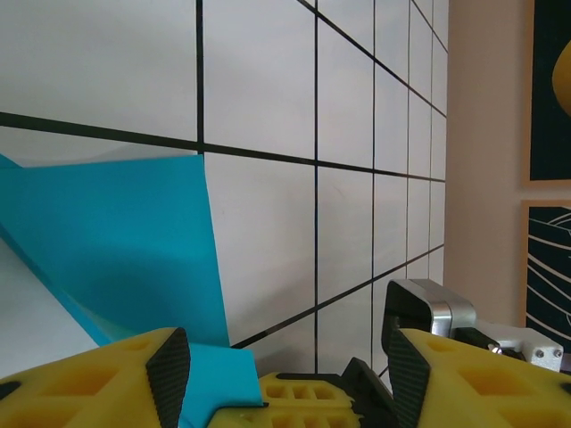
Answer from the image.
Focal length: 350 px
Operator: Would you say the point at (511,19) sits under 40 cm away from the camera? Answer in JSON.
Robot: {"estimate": false}
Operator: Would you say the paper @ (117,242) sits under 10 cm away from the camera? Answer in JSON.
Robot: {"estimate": false}
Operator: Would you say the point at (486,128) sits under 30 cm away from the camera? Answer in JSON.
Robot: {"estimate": false}
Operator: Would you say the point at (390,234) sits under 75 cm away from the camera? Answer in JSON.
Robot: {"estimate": true}
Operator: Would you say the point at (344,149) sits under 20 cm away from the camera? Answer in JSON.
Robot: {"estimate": false}
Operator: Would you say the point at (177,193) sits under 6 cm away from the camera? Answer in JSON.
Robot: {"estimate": false}
